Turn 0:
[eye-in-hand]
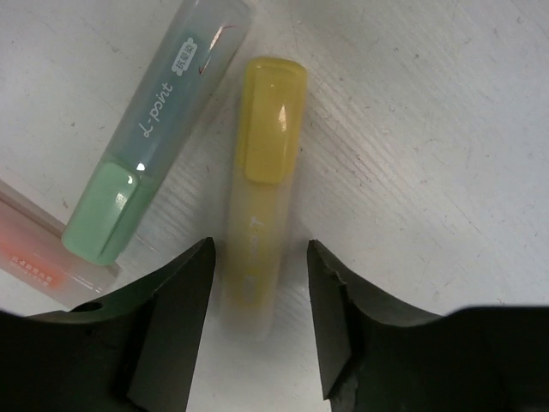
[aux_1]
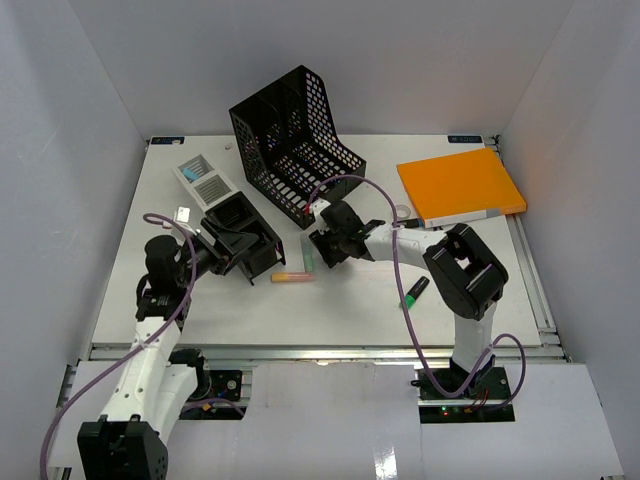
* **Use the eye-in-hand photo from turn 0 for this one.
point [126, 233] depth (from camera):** 13.5 cm
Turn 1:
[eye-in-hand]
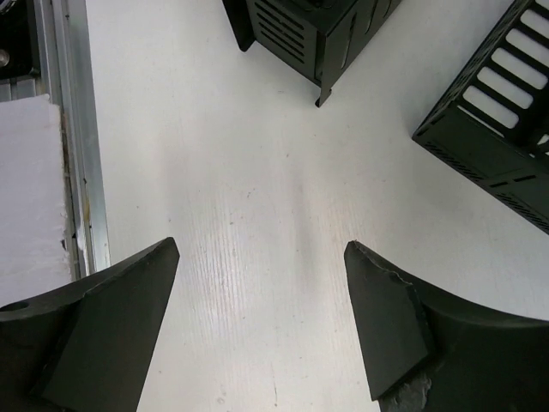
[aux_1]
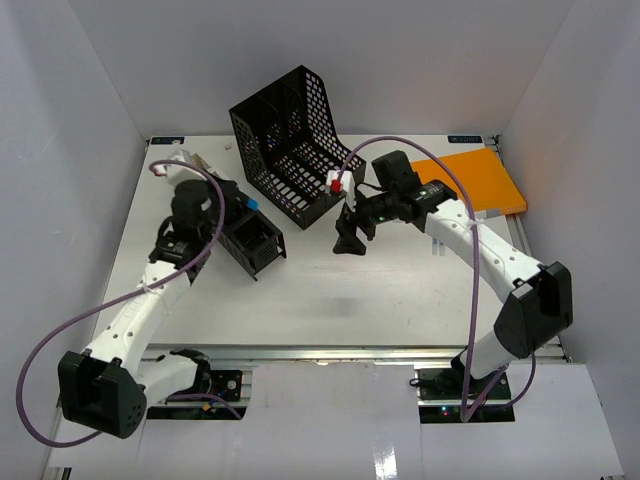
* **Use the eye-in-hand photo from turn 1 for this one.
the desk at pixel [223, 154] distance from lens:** 34.9 cm
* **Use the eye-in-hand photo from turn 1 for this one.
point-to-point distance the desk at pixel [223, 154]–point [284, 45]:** 12.0 cm
